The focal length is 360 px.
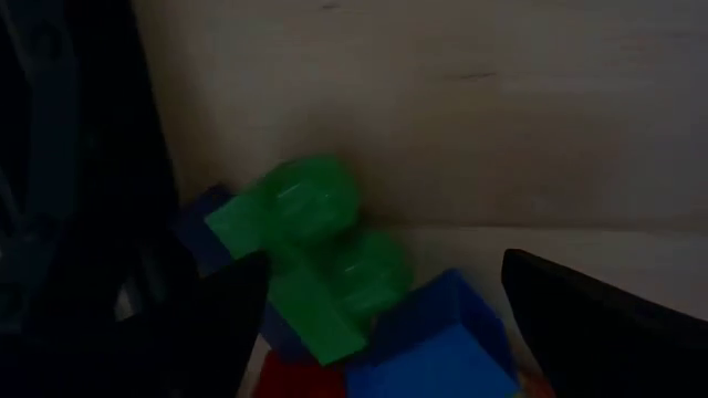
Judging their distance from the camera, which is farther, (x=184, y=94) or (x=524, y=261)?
(x=184, y=94)

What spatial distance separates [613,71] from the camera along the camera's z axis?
0.339 feet

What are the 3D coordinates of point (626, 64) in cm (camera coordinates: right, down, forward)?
(7.8, -4.0, 10.2)

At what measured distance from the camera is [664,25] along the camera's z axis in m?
0.097

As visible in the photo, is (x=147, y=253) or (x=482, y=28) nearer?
(x=482, y=28)

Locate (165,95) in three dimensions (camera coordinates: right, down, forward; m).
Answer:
(-0.071, -0.040, 0.133)

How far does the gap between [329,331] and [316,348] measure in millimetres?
10

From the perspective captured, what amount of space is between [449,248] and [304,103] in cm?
7.4

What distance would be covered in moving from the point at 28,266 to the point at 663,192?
196 mm

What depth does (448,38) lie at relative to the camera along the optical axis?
108mm

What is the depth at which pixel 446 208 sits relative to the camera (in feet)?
0.421

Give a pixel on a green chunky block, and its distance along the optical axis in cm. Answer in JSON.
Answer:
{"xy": [315, 254], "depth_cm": 11.9}

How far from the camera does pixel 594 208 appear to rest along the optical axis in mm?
119

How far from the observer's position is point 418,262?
13.8cm

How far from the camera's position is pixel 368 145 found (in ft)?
0.411

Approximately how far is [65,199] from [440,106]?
12.3cm

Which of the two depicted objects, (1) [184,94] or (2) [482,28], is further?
(1) [184,94]

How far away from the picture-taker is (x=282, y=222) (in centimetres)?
11.3
